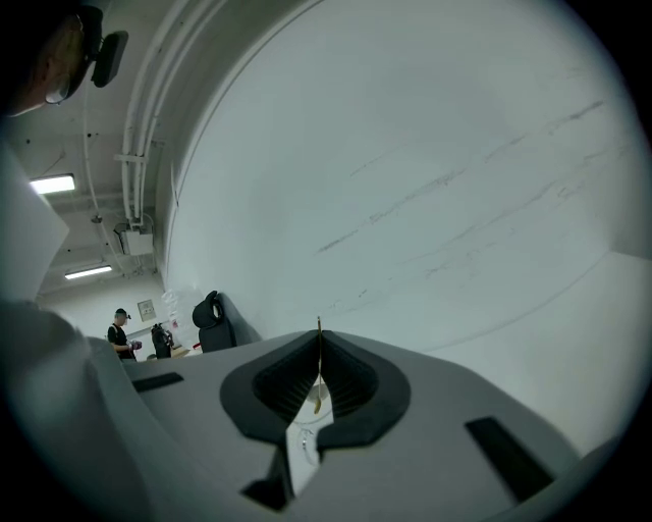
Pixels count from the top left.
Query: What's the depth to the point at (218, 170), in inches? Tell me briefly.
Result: From the viewpoint of this photo, the point at (218, 170) is 23.9 inches away.
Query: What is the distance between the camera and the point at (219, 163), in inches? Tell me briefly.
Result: From the viewpoint of this photo, the point at (219, 163) is 23.6 inches away.
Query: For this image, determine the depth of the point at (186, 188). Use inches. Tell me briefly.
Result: The range from the camera to the point at (186, 188) is 36.2 inches.
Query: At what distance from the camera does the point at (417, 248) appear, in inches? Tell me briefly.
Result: The camera sees the point at (417, 248) at a depth of 10.6 inches.
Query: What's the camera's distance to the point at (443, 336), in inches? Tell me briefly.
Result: The camera is separated from the point at (443, 336) by 10.1 inches.
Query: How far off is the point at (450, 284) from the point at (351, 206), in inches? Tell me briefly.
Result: Between the point at (351, 206) and the point at (450, 284), the distance is 10.1 inches.
